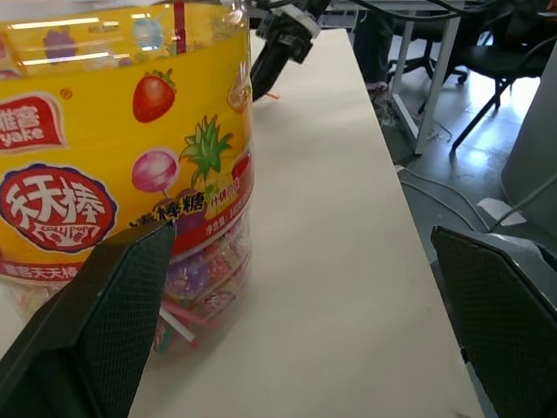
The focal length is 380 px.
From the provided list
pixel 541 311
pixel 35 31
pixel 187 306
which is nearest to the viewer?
pixel 541 311

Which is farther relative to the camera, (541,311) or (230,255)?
(230,255)

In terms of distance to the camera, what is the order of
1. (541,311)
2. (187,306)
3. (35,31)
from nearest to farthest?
(541,311) → (35,31) → (187,306)

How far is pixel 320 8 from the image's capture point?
0.400 metres

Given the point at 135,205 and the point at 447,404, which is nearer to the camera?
the point at 135,205

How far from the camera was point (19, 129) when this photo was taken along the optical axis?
0.097 meters

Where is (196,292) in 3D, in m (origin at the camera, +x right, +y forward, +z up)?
(-0.036, 0.167, -0.036)

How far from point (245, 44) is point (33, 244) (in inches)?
3.87

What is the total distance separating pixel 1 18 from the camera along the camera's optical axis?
8.6 centimetres

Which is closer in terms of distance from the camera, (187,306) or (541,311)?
(541,311)

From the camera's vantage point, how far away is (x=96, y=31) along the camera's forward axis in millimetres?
94

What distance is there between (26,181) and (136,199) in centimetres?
3.0

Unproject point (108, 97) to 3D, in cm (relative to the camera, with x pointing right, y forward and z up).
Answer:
(-4.5, 10.1, 3.0)

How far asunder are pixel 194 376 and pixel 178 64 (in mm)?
151

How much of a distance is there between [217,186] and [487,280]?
0.096 metres

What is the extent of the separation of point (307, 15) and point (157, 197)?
34.2cm

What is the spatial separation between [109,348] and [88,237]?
6.5cm

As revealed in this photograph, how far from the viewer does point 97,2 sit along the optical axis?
0.304 ft

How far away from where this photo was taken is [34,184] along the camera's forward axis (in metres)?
0.106

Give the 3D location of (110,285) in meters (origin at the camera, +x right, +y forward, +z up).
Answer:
(-0.029, 0.065, -0.013)

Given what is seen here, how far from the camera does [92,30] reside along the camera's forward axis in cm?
9.4

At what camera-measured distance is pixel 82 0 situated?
9.1 cm

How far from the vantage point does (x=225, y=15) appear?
12.5 centimetres
